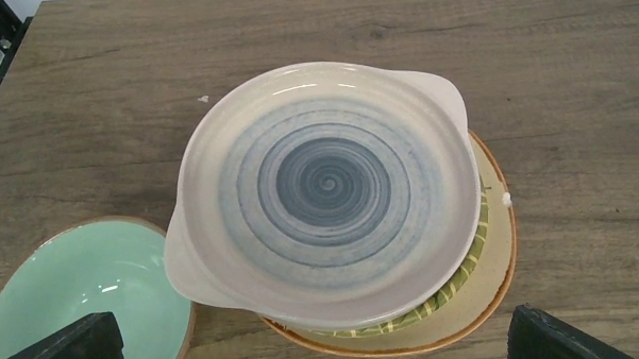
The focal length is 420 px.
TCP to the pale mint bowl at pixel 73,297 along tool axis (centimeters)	14
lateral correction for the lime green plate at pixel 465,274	right
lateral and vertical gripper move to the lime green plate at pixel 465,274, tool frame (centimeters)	right 9, down 8
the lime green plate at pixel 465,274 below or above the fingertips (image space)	above
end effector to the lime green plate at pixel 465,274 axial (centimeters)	12
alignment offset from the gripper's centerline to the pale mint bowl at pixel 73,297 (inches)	left 6, down 4
